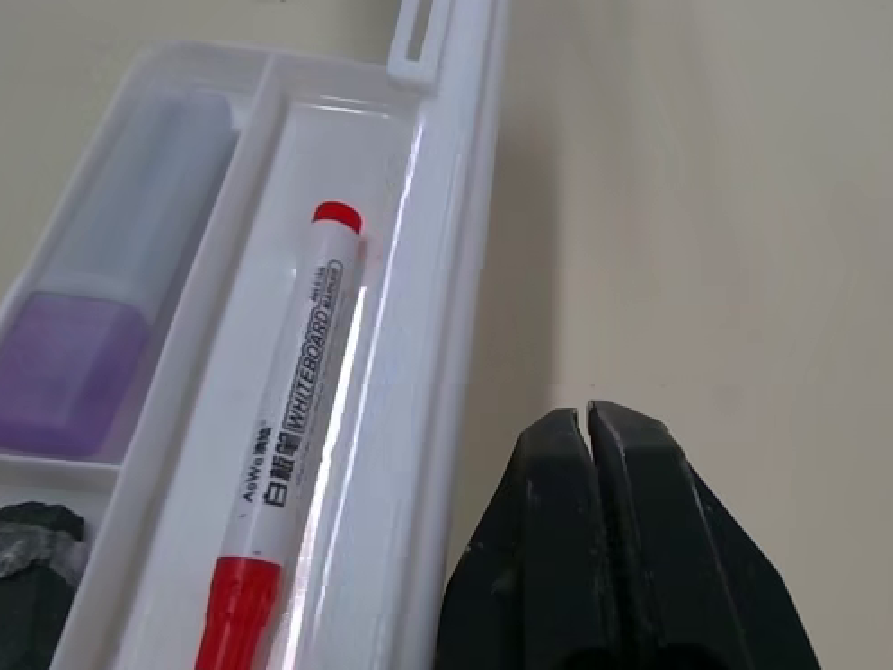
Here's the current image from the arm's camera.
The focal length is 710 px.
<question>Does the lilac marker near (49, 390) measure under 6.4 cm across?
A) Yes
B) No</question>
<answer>A</answer>
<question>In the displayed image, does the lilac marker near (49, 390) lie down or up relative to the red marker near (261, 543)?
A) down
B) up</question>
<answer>B</answer>
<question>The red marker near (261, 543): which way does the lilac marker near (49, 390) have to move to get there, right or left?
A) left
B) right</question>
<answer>B</answer>
